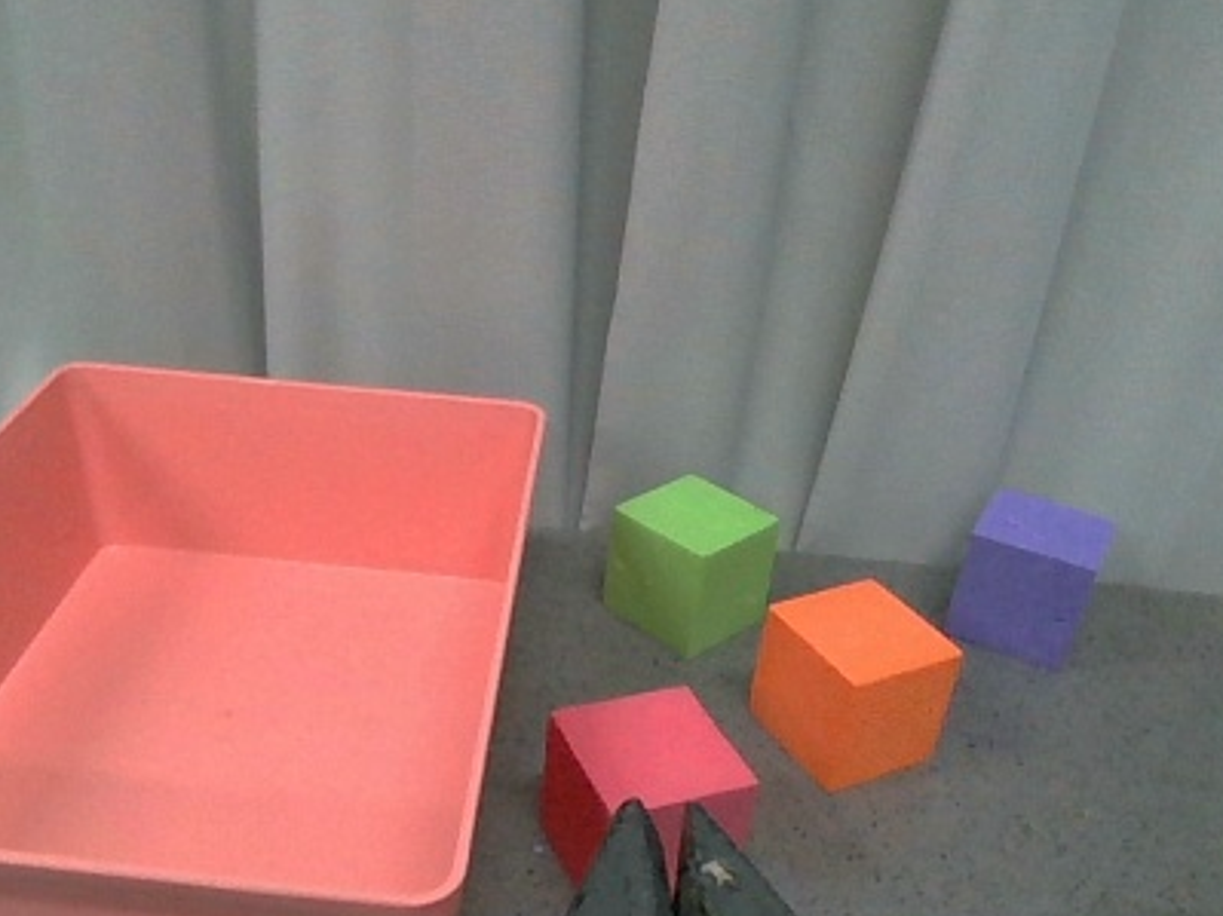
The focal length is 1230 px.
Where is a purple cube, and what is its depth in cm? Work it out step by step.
Location: (1034, 559)
Endpoints: (1003, 651), (1053, 500)
Apparent size = sqrt((1053 - 1003)^2 + (651 - 500)^2) = 159 px
True size: about 8.4 cm
Distance from the camera = focal length * true size / apparent size = 1230 * 8.4 / 159 = 65.0 cm
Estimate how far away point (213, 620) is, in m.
0.618
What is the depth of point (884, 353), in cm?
63.7
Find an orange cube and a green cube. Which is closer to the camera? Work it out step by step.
Orange cube: pixel (856, 675), depth: about 50.9 cm
Green cube: pixel (694, 546), depth: about 59.5 cm
Depths: 50.9 < 59.5
Closer: orange cube
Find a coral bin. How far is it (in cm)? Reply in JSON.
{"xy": [108, 773], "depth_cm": 51.8}
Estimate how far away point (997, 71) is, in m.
0.555
